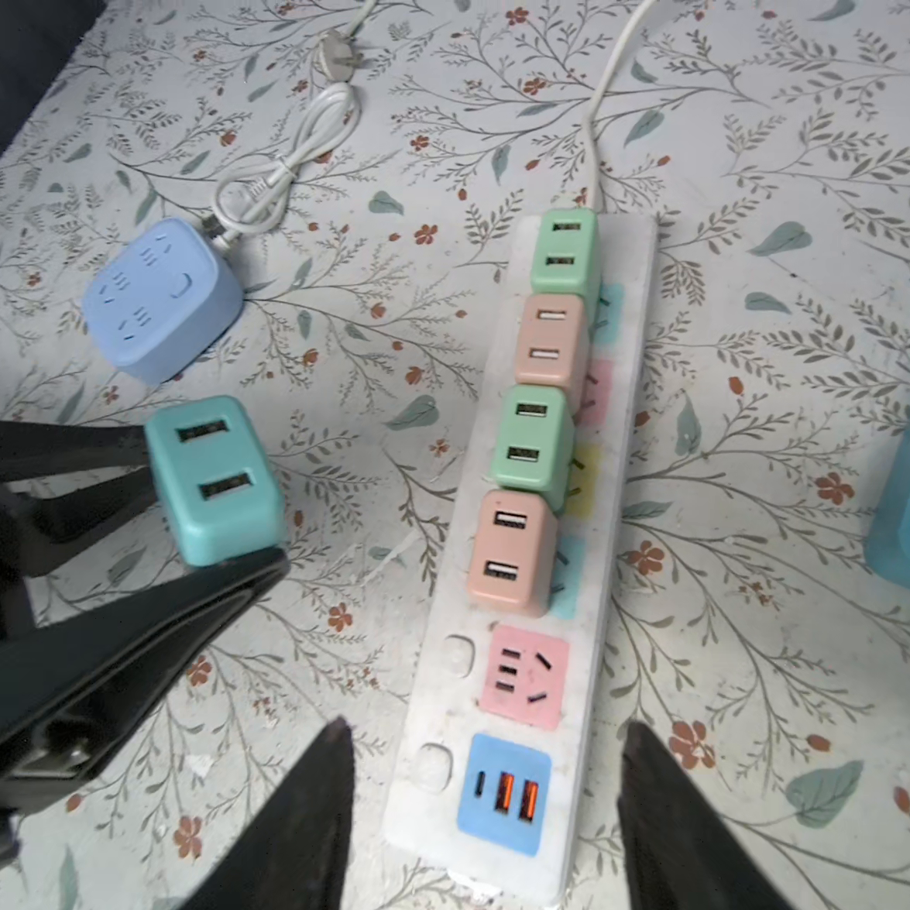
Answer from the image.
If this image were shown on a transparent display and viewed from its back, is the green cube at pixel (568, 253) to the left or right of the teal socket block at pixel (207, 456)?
Left.
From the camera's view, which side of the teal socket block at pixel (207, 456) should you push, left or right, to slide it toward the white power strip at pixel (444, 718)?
Left.
